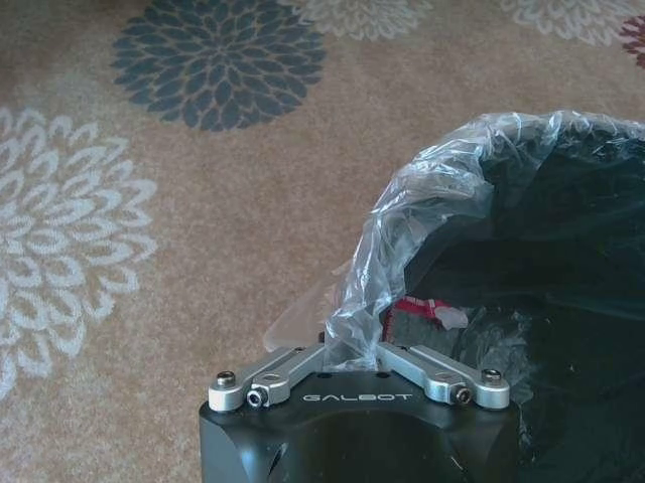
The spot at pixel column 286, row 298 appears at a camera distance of 21.1 inches.
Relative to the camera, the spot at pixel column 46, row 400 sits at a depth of 18.0 inches.
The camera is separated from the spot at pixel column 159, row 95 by 26.2 inches.
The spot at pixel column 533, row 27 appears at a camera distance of 32.8 inches.
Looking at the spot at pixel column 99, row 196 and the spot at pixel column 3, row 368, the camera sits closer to the spot at pixel column 3, row 368.
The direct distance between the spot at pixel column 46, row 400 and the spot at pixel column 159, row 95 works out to 19.1 inches.
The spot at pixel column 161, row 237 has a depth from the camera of 21.9 inches.
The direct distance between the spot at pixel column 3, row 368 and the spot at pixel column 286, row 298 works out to 13.6 inches.
